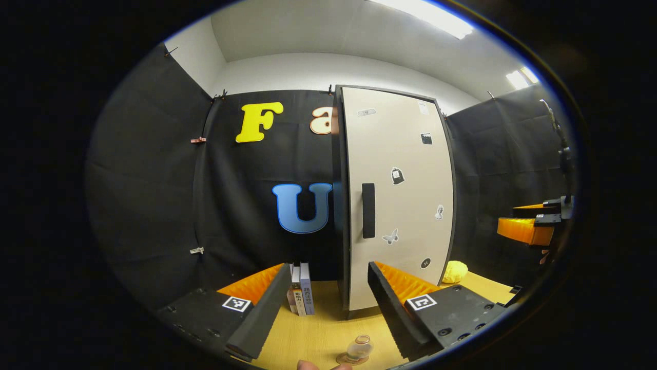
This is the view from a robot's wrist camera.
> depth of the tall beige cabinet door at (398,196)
The depth is 432 mm.
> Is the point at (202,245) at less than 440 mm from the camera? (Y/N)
N.
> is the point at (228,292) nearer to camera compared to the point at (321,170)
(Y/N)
Y.
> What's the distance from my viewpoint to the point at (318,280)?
Roughly 855 mm from the viewpoint.
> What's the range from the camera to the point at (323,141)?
955 mm or so.
